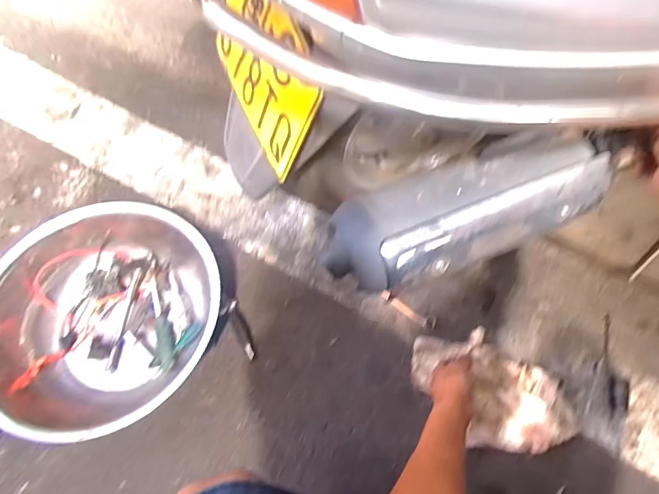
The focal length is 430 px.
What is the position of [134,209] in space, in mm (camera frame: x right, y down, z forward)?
(-356, -70, 824)

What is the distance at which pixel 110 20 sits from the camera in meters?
1.11

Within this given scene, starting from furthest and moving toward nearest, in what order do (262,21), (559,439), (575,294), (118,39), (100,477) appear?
(118,39), (575,294), (100,477), (559,439), (262,21)

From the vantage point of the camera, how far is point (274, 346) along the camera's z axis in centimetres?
77.5

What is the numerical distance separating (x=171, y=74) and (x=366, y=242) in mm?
779

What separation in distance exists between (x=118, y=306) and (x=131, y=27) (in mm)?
731

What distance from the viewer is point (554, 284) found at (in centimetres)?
79.0

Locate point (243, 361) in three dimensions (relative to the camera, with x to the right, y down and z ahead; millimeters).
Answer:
(-145, 196, 755)

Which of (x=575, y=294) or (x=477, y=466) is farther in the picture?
(x=575, y=294)

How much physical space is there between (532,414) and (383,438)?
23.8 cm

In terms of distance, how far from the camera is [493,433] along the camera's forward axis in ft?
2.16

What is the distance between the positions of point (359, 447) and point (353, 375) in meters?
0.11

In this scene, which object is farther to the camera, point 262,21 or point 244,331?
point 244,331

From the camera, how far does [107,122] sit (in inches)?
36.21

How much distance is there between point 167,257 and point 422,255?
53.5cm

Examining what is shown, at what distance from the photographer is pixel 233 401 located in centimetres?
73.2

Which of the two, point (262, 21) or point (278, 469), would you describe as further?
point (278, 469)

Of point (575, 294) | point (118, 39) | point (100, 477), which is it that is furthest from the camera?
point (118, 39)

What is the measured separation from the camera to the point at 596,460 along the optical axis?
65.5cm

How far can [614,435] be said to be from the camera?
67.7 centimetres

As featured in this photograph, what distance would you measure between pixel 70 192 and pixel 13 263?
22.5 centimetres

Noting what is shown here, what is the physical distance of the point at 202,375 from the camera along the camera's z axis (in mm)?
754

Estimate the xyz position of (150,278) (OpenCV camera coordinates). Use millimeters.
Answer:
(-322, 58, 810)
